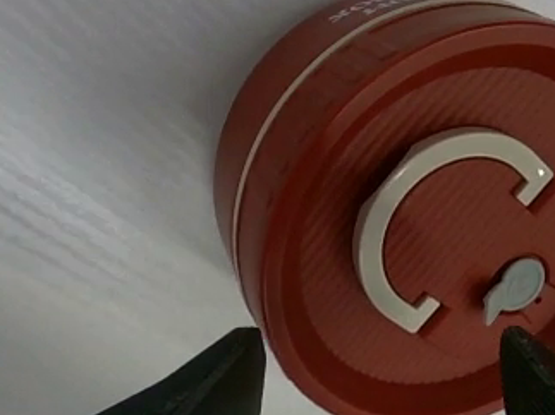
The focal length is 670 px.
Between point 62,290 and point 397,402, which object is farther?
point 62,290

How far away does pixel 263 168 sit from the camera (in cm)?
15.5

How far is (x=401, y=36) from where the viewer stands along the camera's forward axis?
0.15m

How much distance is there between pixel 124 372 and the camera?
8.80 inches

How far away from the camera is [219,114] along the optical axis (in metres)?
0.20

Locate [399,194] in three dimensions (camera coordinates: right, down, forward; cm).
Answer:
(2.8, -0.3, 15.1)

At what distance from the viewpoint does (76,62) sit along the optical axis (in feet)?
0.60

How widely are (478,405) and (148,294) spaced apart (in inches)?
4.18

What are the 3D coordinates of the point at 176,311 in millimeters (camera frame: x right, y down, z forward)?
(-32, 33, 220)

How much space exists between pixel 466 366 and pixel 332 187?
0.07 m

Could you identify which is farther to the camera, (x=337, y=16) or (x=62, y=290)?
(x=62, y=290)

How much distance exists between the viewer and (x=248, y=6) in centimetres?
18.7

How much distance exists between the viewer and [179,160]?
0.655ft

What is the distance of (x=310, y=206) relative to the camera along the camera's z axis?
15.0 cm

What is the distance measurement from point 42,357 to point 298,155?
0.12 meters

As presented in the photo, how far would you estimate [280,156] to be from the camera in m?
0.15

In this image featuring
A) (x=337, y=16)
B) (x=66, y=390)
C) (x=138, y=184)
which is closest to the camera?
(x=337, y=16)

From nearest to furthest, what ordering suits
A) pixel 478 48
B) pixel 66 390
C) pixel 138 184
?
pixel 478 48 → pixel 138 184 → pixel 66 390

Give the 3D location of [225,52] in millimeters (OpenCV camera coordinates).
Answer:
(-13, -42, 191)

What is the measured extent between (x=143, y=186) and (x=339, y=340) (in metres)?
0.07

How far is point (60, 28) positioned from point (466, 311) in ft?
0.41

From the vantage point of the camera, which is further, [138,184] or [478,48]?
[138,184]
